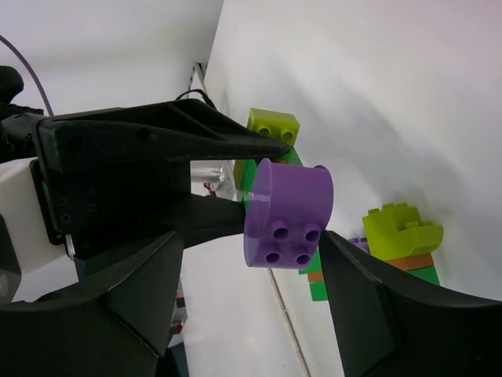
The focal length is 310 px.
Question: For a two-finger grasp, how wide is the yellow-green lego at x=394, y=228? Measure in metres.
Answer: 0.050 meters

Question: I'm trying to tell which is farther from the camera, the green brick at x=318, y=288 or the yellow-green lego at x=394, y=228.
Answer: The green brick is deeper.

